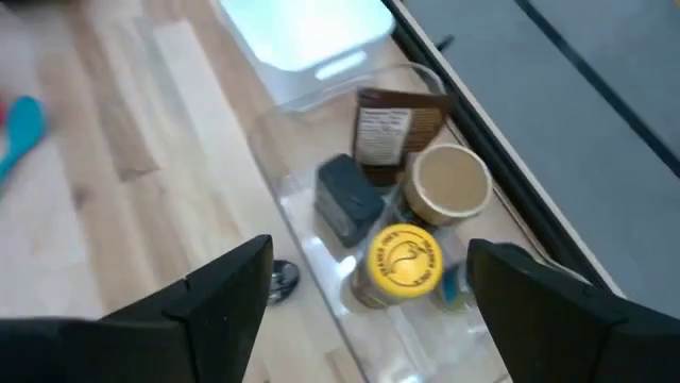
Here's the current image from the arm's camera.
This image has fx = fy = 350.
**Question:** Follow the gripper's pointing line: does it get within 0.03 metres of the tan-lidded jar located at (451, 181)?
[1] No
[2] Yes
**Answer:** [1] No

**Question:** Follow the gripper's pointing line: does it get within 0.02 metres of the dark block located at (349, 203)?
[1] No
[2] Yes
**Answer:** [1] No

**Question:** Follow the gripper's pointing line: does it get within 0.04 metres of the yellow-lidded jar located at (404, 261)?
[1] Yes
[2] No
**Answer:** [2] No

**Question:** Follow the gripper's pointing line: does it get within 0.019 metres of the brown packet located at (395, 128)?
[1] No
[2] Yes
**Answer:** [1] No

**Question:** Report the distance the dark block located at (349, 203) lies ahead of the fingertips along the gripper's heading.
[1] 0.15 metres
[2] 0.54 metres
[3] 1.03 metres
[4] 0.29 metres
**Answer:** [1] 0.15 metres

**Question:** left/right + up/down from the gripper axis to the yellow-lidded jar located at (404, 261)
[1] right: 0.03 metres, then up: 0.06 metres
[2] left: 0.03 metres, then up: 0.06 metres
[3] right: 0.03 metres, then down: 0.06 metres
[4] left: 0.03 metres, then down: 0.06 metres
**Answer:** [3] right: 0.03 metres, then down: 0.06 metres

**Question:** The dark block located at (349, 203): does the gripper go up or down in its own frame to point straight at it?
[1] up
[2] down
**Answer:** [2] down

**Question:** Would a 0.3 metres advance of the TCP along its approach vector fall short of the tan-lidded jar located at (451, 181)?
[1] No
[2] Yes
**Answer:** [1] No

